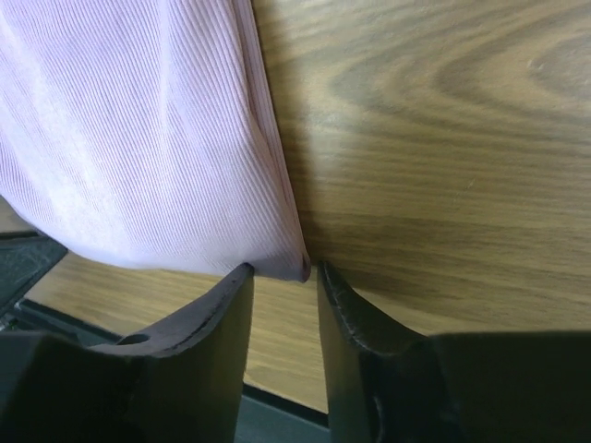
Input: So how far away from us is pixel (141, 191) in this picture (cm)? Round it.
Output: 15 cm
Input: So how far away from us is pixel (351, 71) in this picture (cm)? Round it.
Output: 10 cm
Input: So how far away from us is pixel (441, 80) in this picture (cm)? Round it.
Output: 9 cm
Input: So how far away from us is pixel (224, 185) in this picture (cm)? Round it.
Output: 13 cm
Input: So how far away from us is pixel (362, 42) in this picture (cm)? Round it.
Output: 10 cm
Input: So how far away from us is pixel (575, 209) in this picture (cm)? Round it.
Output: 10 cm
